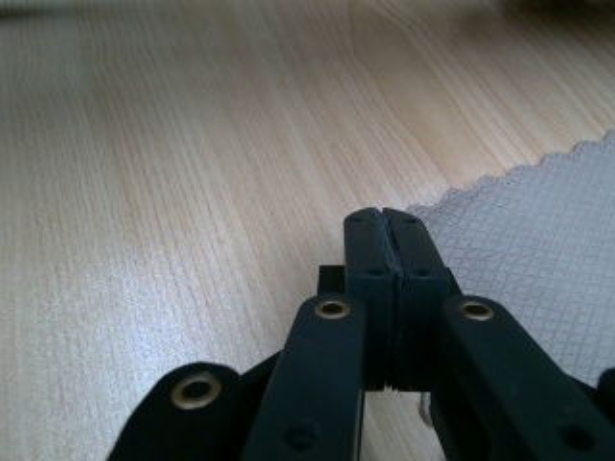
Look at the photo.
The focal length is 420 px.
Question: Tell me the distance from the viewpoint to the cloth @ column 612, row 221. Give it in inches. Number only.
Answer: 4.7

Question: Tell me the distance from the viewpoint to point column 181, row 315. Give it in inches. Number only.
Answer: 4.3

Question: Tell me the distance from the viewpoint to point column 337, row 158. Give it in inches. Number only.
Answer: 5.2

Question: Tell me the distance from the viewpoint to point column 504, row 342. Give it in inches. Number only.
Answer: 2.4

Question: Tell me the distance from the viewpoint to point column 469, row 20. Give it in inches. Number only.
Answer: 6.4

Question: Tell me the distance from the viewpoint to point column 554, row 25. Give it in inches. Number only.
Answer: 6.4

